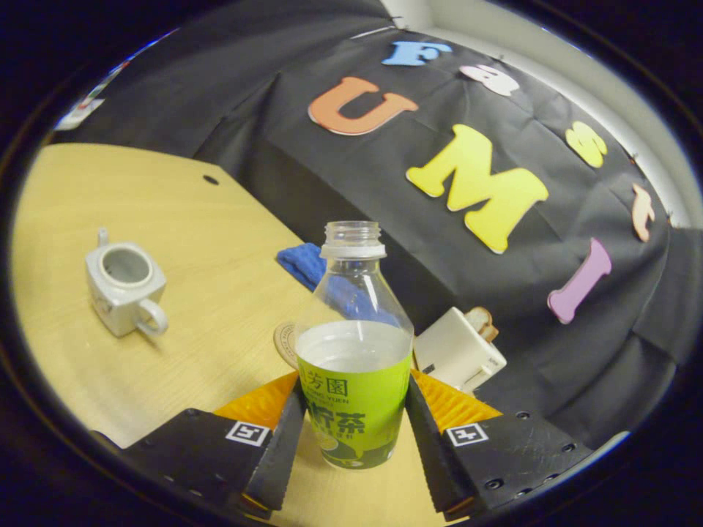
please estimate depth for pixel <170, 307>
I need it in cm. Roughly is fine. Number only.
19
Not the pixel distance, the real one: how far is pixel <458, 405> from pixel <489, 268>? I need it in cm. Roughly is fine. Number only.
53
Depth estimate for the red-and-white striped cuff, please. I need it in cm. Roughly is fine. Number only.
Red-and-white striped cuff not visible
